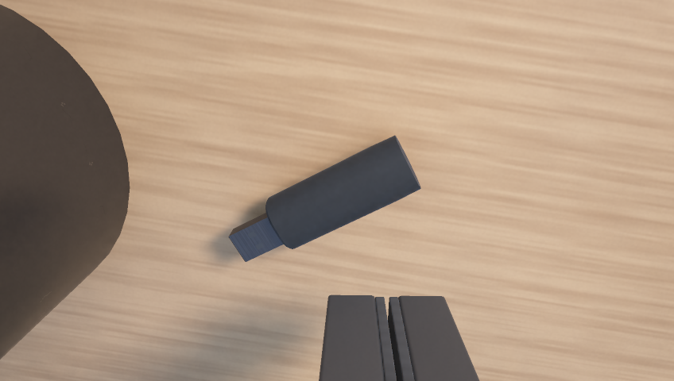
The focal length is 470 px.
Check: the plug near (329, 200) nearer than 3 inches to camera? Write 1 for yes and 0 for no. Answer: 0
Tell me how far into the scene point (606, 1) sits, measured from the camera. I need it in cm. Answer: Roughly 10.1 centimeters.
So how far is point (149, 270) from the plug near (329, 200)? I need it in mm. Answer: Roughly 60 millimeters.
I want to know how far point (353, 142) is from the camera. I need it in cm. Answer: Roughly 11.5 centimeters.
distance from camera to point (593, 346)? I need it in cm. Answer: Roughly 13.2 centimeters.
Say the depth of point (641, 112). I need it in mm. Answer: Roughly 109 millimeters.
